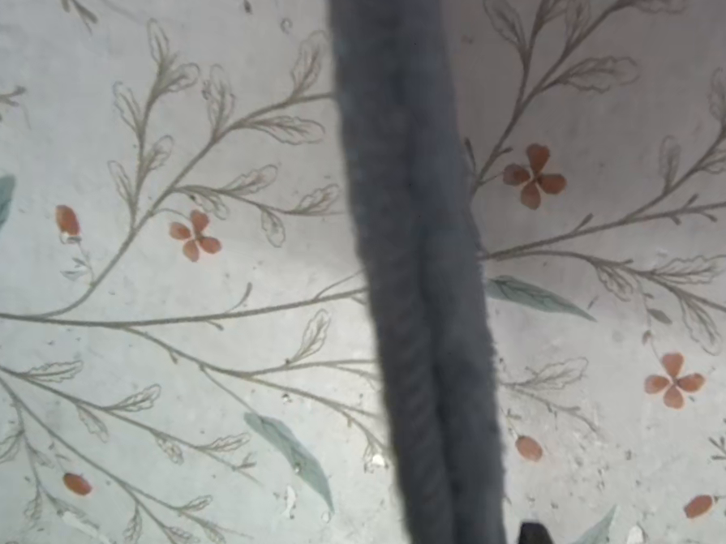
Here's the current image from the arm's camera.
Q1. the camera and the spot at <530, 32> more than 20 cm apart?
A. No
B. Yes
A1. A

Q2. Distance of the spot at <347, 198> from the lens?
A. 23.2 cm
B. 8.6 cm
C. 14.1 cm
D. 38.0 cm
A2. C

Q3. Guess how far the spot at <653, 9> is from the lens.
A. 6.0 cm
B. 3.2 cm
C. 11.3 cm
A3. C

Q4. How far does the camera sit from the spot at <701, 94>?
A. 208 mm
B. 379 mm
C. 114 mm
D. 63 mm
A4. C

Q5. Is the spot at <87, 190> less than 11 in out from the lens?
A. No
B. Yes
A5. B

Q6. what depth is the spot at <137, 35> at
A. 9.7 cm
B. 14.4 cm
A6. B

